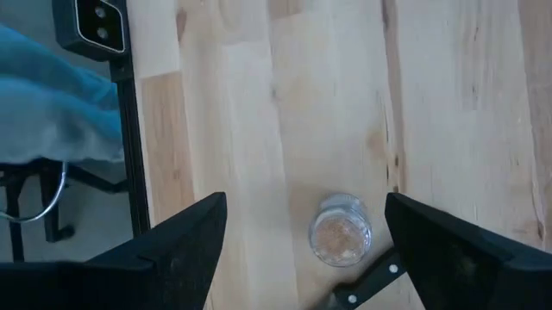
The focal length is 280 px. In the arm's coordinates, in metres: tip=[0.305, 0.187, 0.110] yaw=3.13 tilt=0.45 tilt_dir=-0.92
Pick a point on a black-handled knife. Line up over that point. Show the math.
Black-handled knife: pixel (362, 288)
Where the gripper would land: (337, 177)
Gap right in the picture ≈ 0.021 m
Gap up in the picture ≈ -0.083 m
Picture right, in the arm's axes = (cos(yaw), sin(yaw)) = (cos(3.13), sin(3.13)) = (-1.000, 0.012)
Picture up, in the arm's axes = (-sin(yaw), cos(yaw)) = (-0.012, -1.000)
Move = gap right · picture right + gap up · picture up = 0.021 · (-1.000, 0.012) + (-0.083) · (-0.012, -1.000) = (-0.020, 0.083) m
Goal = tip + move = (0.305, 0.187) + (-0.020, 0.083) = (0.285, 0.270) m
Distance to move = √((-0.020)² + 0.083²) = 0.085 m
Already lined up (within 0.02 m)? 0.085 ≥ 0.02, so no
